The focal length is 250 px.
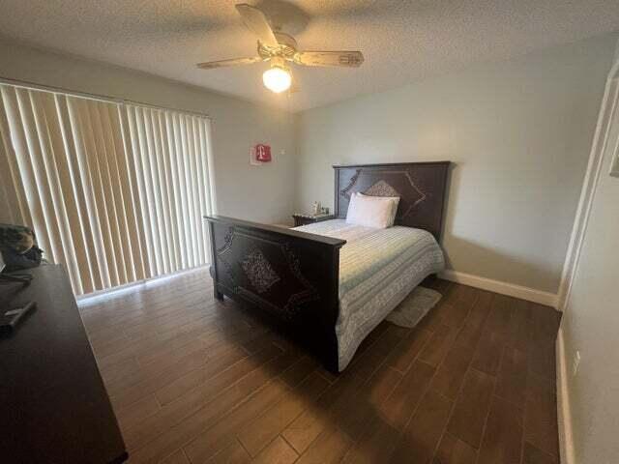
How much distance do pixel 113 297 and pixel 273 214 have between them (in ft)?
7.54

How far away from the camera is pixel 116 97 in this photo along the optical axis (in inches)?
95.7

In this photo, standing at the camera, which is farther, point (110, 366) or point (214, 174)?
point (214, 174)

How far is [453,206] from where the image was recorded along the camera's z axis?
2.80 metres

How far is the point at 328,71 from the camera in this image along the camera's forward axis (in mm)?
2500

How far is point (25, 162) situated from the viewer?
2100 mm

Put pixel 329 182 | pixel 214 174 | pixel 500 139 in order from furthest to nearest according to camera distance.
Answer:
pixel 329 182
pixel 214 174
pixel 500 139

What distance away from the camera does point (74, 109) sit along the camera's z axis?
2256 millimetres

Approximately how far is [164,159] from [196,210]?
0.69 meters

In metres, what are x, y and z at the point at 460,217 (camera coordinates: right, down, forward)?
(1.68, -0.16, 2.77)

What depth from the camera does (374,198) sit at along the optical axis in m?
3.11

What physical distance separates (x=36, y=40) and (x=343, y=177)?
316 centimetres

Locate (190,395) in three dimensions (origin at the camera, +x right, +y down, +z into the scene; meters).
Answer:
(-0.71, 0.98, 1.49)

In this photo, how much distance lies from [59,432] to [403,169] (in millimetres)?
3206

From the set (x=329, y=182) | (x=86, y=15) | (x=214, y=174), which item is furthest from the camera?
(x=329, y=182)

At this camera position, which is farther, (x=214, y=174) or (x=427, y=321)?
(x=214, y=174)

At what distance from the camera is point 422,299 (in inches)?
99.5

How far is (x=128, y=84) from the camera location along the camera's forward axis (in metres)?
2.49

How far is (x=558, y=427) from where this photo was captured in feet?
4.12

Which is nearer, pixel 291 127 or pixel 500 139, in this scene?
pixel 500 139

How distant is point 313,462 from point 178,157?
3095 mm

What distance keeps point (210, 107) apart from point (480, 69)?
297 cm

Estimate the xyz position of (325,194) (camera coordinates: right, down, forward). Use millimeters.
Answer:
(254, -593, 3975)
